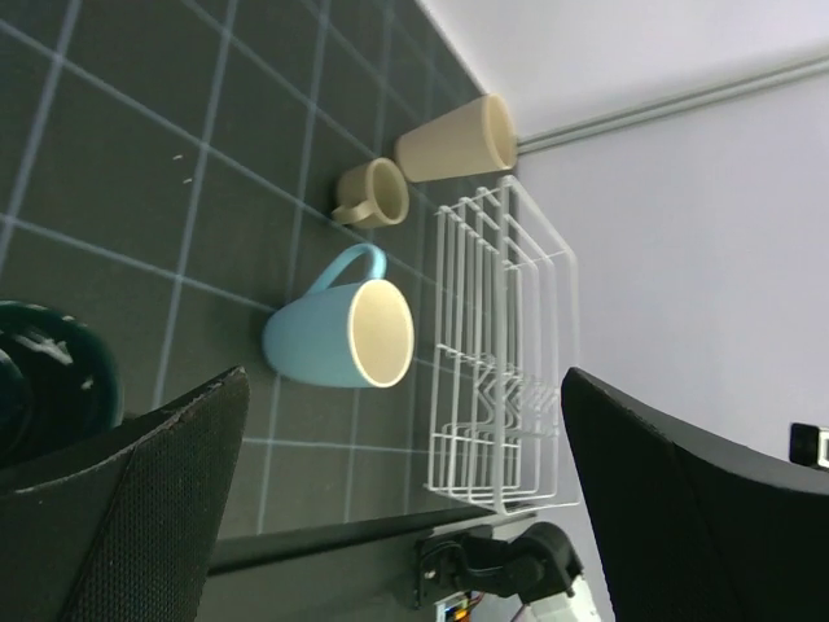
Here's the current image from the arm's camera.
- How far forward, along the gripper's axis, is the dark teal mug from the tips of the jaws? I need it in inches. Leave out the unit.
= 2.0
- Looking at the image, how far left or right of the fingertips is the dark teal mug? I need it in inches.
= left by 6.6
